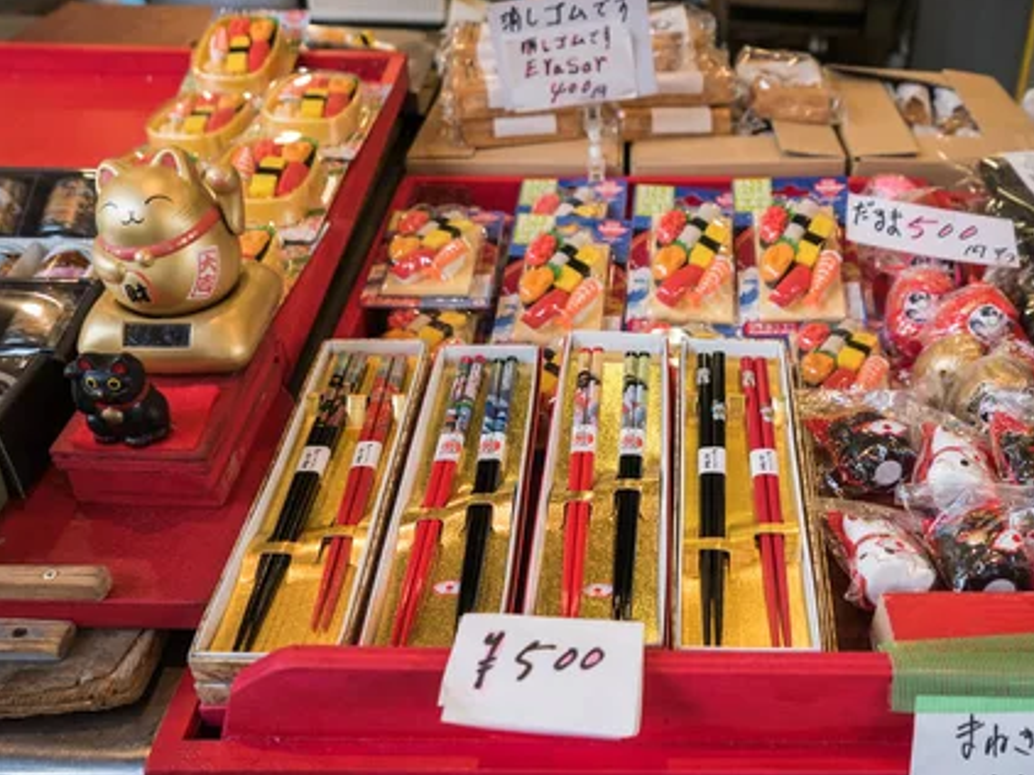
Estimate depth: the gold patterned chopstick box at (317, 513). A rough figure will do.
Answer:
Roughly 851 millimeters.
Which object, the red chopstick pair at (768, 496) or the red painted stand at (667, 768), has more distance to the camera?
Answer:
The red chopstick pair.
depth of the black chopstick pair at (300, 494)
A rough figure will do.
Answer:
Roughly 853 millimeters.
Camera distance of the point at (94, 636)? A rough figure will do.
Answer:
Roughly 794 millimeters.
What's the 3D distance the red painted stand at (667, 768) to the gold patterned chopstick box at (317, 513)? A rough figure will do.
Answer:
Roughly 277 millimeters.
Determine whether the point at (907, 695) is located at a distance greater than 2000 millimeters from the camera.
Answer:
Nope.
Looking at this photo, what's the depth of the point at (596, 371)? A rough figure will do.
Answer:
Roughly 960 millimeters.
